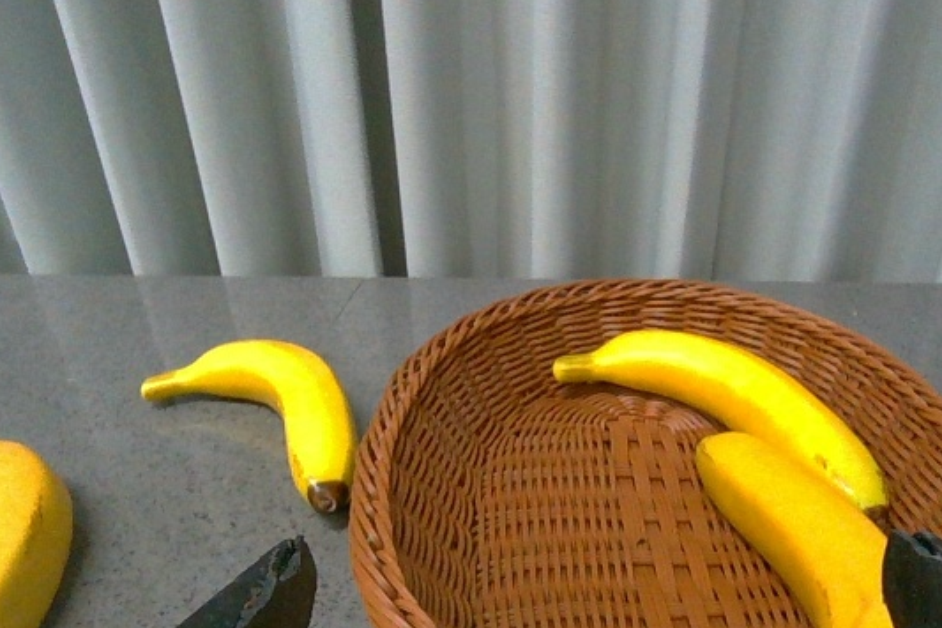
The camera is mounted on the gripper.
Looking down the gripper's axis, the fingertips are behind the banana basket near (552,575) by 145 mm.
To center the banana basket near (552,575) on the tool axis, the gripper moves 5 mm to the right and 147 mm down.
